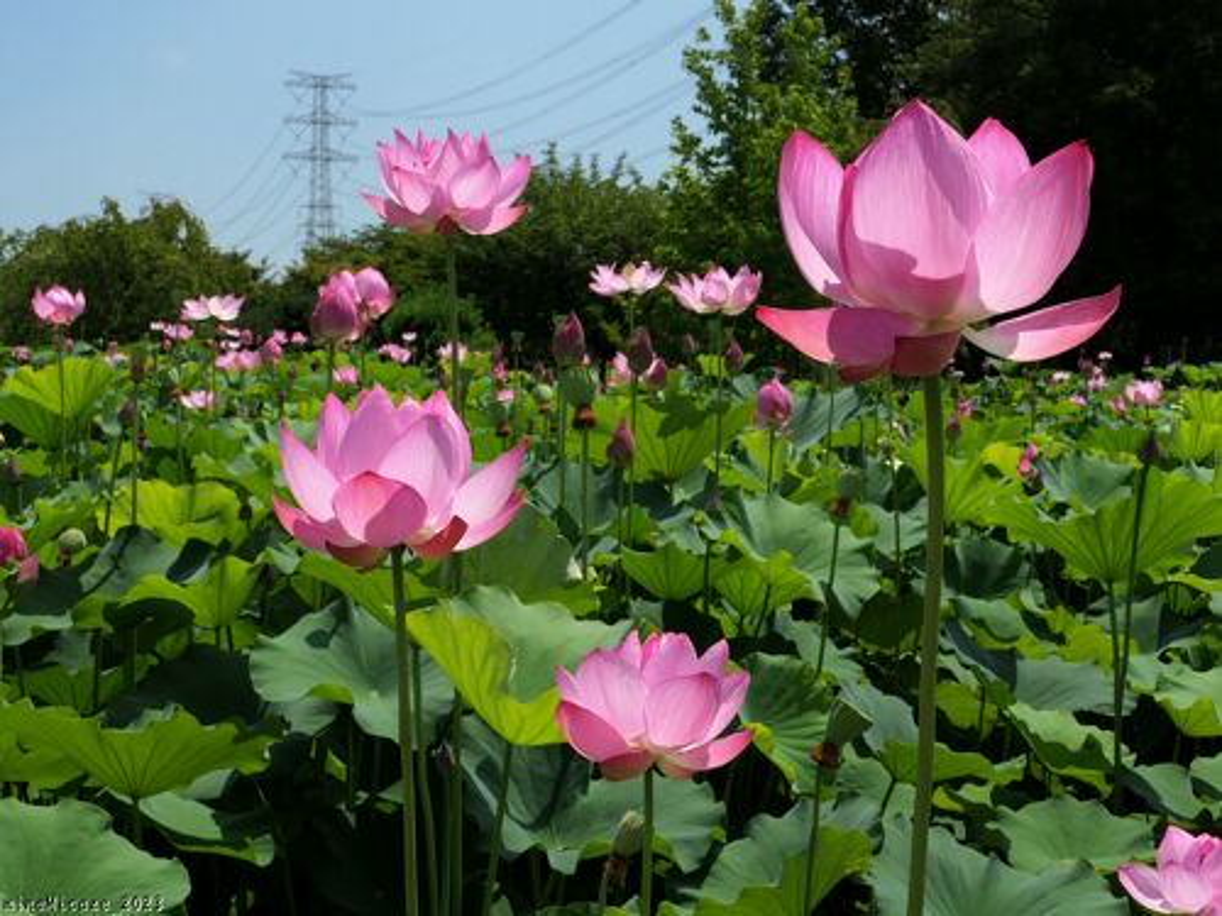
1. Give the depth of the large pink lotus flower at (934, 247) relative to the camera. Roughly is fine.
1.3 m
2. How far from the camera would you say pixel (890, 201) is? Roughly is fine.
1.3 m
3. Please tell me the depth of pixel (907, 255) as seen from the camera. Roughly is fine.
1.3 m
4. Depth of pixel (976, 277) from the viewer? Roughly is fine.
1.3 m
